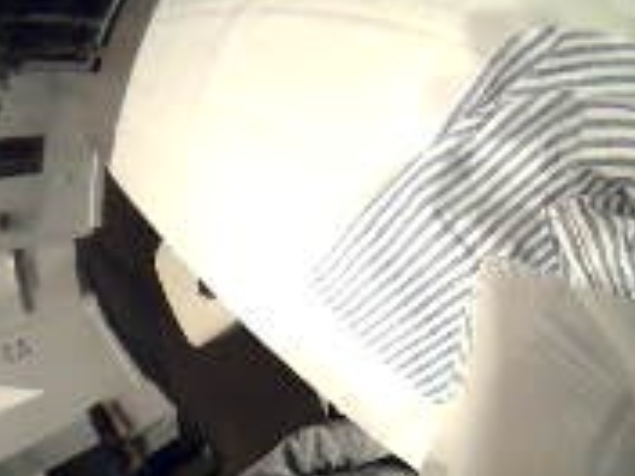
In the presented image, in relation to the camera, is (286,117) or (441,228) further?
(286,117)

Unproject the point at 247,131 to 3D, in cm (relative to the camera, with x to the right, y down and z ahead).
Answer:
(-7.3, -11.1, 28.3)

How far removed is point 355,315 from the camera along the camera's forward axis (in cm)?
23.3

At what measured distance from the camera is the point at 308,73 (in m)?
0.245

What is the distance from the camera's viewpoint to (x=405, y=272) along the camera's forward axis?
0.201 metres

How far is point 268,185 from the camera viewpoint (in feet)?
0.900

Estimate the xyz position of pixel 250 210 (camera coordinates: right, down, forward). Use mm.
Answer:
(-68, -29, 289)

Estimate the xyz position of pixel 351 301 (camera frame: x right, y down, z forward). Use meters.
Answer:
(0.029, 0.054, 0.233)

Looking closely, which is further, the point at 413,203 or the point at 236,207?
the point at 236,207

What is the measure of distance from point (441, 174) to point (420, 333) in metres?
0.121

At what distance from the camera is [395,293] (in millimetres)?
208

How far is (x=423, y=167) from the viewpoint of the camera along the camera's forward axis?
18.6cm

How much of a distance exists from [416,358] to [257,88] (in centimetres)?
29.8

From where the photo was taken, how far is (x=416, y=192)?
19.1 centimetres

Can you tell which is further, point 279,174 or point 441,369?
point 279,174

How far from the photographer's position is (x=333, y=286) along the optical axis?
0.791 ft

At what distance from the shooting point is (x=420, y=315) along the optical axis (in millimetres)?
197

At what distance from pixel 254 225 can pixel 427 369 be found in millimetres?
214

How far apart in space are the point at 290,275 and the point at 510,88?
0.235 metres

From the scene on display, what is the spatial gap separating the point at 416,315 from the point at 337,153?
148 mm

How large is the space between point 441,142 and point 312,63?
0.147 m
